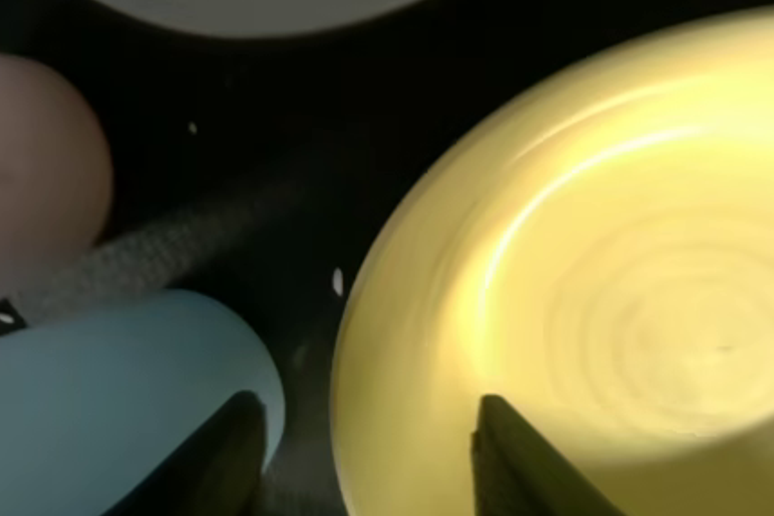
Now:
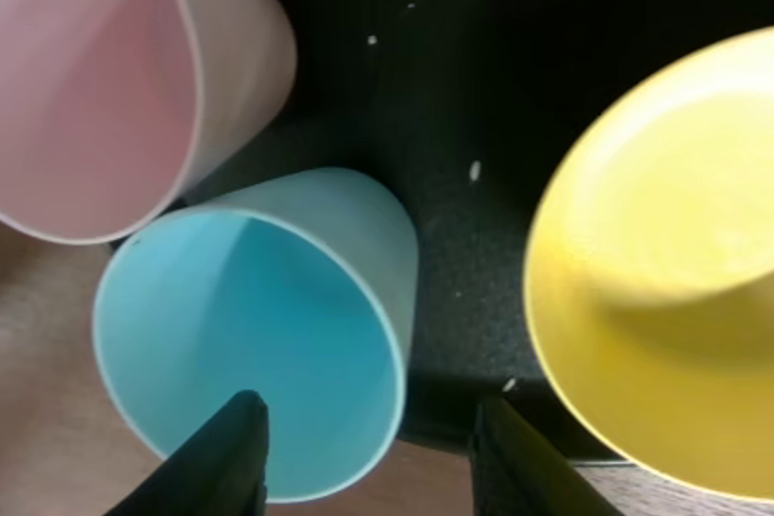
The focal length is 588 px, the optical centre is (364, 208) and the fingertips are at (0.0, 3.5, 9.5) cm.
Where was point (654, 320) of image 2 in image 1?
[611, 482]
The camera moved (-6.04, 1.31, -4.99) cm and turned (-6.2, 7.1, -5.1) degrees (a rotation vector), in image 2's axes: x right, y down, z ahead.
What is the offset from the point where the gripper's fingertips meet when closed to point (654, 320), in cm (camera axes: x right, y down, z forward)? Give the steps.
In image 1: (611, 482)
Lens distortion: small
With the camera's turn undone = (611, 482) rotated by (6.2, -7.1, 5.1) degrees = (500, 415)
Shift in x = 500 - 654 = -154 px
Pixels from centre = 500 - 364 = 136 px
Depth = (focal length * move right - pixels from centre * move ahead) / shift = (588 * (-6.04) - 136 * (-4.99)) / (-154) = (-3551.52 - (-678.64)) / (-154) = -2872.88 / (-154) = 18.7 cm
Right of the camera = (x - centre x) * depth / focal length = (654 - 364) * 18.7 / 588 = 9.2 cm
Down from the camera = (y - centre y) * depth / focal length = (320 - 208) * 18.7 / 588 = 3.6 cm
Offset = (right, down, depth) - fingertips = (9.2, 3.6, 18.7) - (0.0, 3.5, 9.5) = (9.2, 0.1, 9.2) cm
Between the fingers? no
